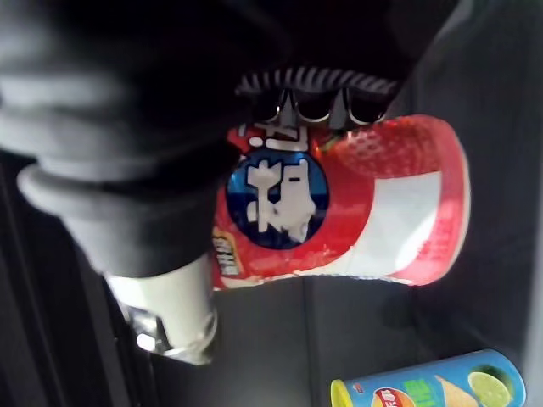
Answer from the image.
Input: Checking: how far is the spot at 258,130 from my camera right now? In centimetres, please.
Output: 8.8
Input: Checking: how far is the spot at 228,203 from my camera right now? In centimetres, please.
Output: 8.5
Input: Checking: how far is the spot at 363,149 from my camera right now? In centimetres, please.
Output: 8.9
Input: Checking: how far is the spot at 452,178 from my camera right now? In centimetres, please.
Output: 8.4
Input: Checking: how far is the spot at 235,123 from my camera right now? In centimetres, please.
Output: 6.3
Input: Checking: how far is the spot at 182,348 from my camera right now? In centimetres, please.
Output: 8.2
Input: The spot at 312,177 is how far from the camera? In centimetres, please.
Output: 8.8
